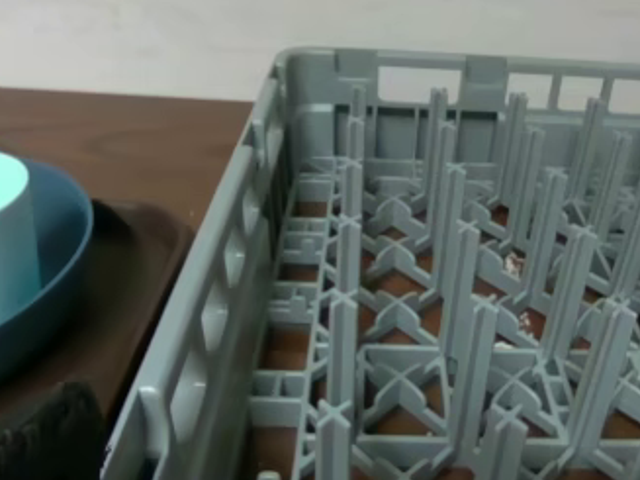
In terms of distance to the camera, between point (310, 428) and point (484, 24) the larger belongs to point (484, 24).
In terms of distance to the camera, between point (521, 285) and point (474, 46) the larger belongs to point (474, 46).
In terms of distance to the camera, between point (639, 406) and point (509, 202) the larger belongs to point (509, 202).
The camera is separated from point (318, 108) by 442 millimeters.
